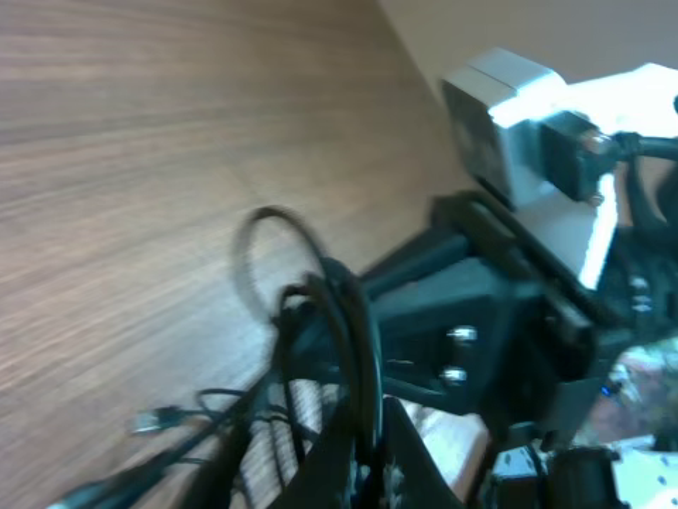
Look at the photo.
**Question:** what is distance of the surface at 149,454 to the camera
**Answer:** Roughly 31.8 cm.

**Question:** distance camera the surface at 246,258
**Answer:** It's roughly 43.9 cm from the lens.

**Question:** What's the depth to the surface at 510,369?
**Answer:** The camera is 16.8 cm from the surface at 510,369.

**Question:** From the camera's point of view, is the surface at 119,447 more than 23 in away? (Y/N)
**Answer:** N

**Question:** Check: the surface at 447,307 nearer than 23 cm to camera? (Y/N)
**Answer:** Y

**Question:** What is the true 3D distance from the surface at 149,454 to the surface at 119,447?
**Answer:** The distance is about 2.0 cm.

